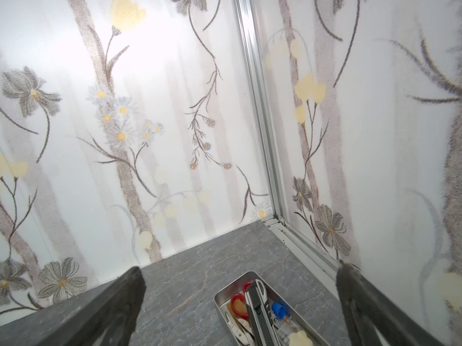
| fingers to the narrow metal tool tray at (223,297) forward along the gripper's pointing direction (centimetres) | 14.9 |
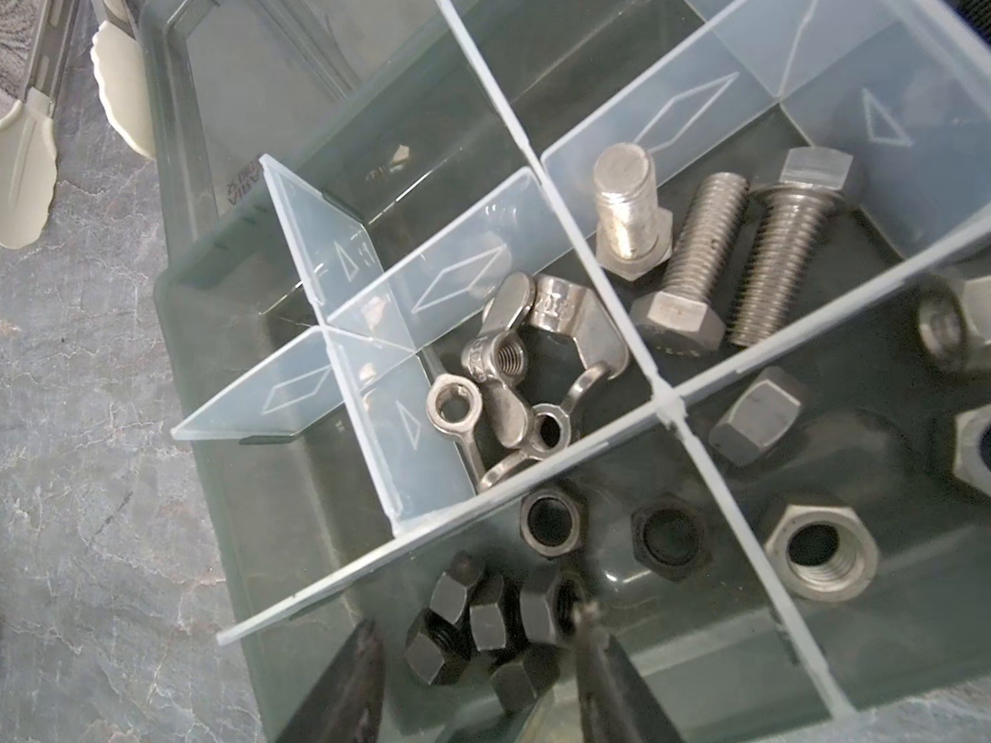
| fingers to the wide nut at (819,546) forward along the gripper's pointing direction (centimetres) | 2.9 |
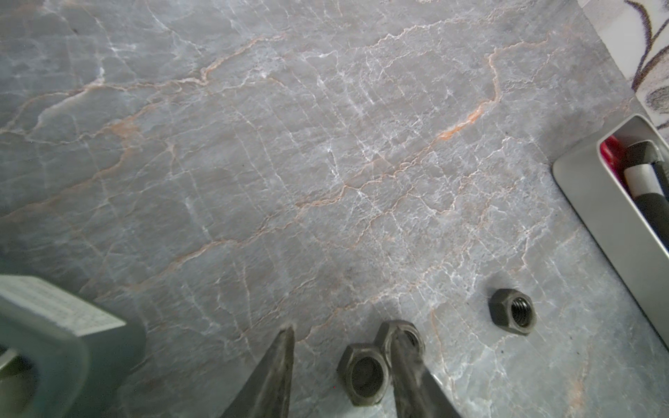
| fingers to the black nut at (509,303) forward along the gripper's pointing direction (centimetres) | 3.1 |
